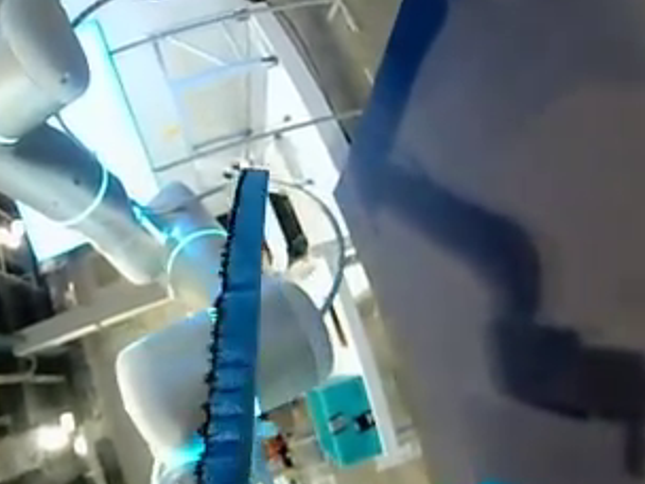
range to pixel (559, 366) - 1.4 feet
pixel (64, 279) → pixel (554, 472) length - 22.2 feet
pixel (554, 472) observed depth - 1.5 feet
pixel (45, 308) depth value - 19.0 feet
